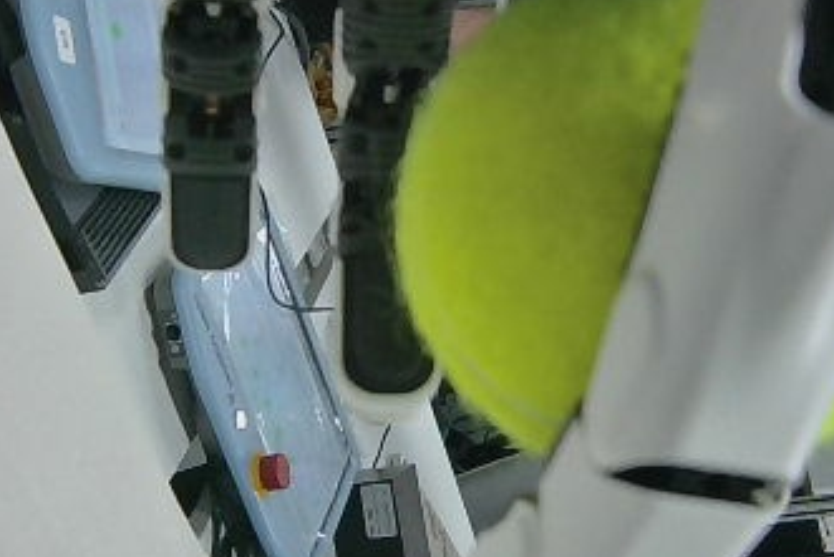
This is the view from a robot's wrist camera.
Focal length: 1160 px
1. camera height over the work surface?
355mm.
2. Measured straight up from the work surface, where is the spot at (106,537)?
0mm.
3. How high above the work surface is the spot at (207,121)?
278mm.
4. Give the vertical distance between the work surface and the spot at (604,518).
338mm.
